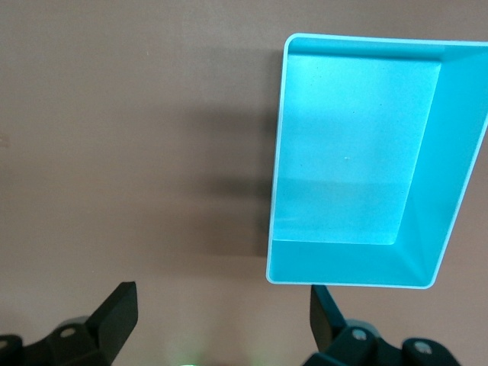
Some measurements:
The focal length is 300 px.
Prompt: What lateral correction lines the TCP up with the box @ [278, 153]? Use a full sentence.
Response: The arm's lateral step to align the jaws with the box @ [278, 153] is 0.052 m to the right.

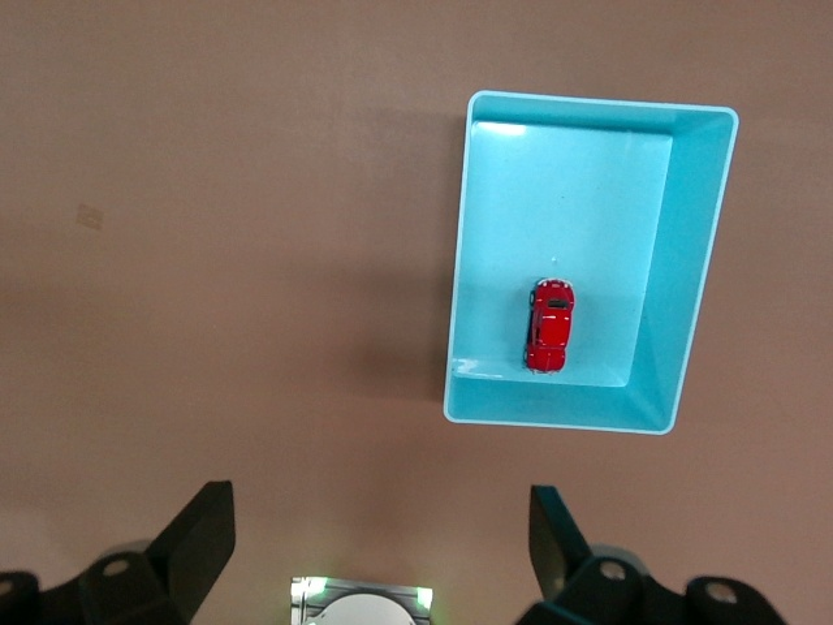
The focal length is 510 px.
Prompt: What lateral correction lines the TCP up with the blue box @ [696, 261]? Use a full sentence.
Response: The arm's lateral step to align the jaws with the blue box @ [696, 261] is 0.285 m to the right.

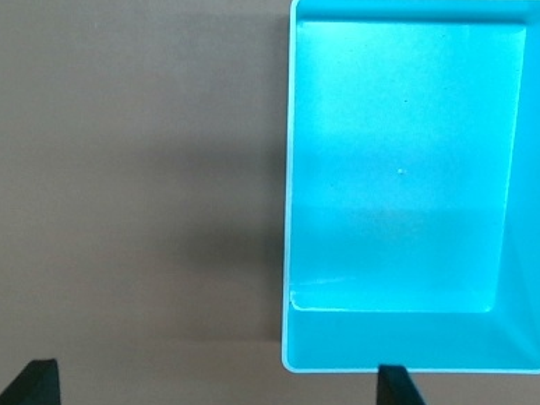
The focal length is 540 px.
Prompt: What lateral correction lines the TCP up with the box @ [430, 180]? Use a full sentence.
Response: The arm's lateral step to align the jaws with the box @ [430, 180] is 0.187 m to the right.

